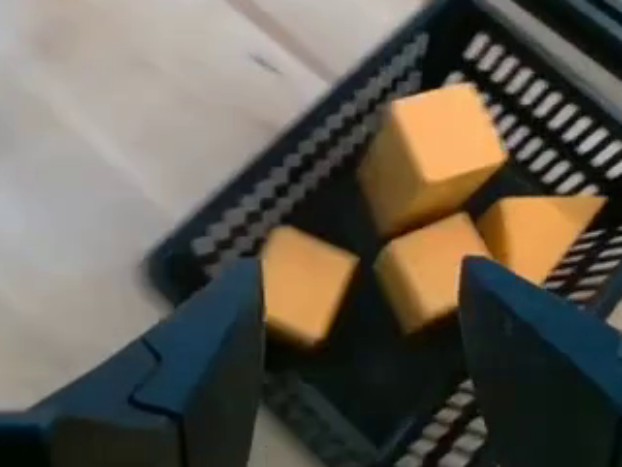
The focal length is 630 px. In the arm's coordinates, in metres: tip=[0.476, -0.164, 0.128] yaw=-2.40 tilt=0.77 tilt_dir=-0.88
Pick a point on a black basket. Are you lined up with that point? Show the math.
Black basket: pixel (369, 396)
Going straight down, the gripper lands at: (320, 370)
Error right in the image ≈ 0.018 m
Error up in the image ≈ -0.008 m
Image right, in the arm's axes = (cos(yaw), sin(yaw)) = (cos(-2.40), sin(-2.40)) = (-0.737, -0.675)
Image up, in the arm's axes = (-sin(yaw), cos(yaw)) = (0.675, -0.737)
Move = error right * image right + error up * image up = 0.018 * (-0.737, -0.675) + (-0.008) * (0.675, -0.737) = (-0.019, -0.006) m
New position = tip + move = (0.476, -0.164) + (-0.019, -0.006) = (0.457, -0.170) m
Distance to move = sqrt((-0.019)^2 + (-0.006)^2) = 0.01992 m
Lined up (within 0.02 m)? 0.01992 < 0.02, so yes
